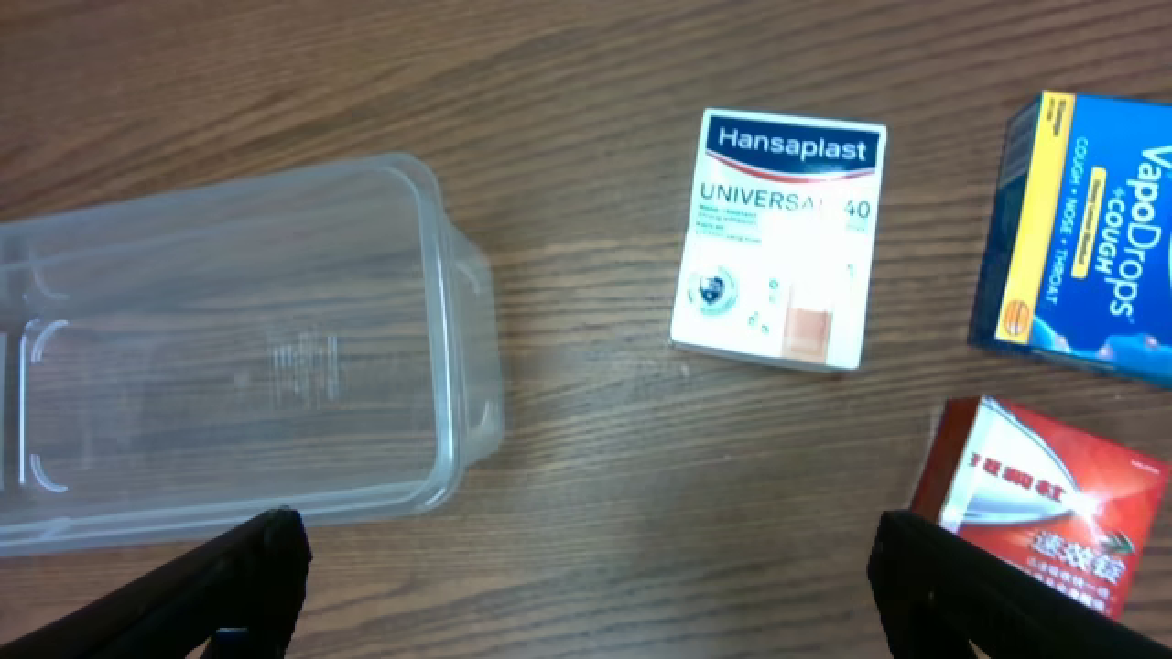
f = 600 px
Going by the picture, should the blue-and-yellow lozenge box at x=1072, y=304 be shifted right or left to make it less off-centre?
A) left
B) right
A)
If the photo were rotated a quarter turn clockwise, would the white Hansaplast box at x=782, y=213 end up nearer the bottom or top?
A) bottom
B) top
A)
